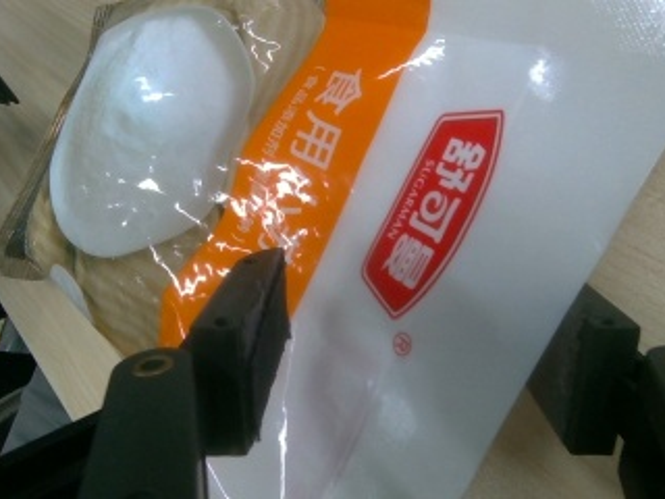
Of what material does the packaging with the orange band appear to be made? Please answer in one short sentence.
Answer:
It appears to be made of glossy, flexible plastic.
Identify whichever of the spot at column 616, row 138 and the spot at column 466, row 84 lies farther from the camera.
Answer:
spot at column 466, row 84
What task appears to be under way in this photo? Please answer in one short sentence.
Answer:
A gripper appears to be grasping or positioning itself around a food packet.
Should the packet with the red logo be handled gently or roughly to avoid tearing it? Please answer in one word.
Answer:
Gently
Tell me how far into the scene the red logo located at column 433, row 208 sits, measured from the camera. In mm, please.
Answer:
100
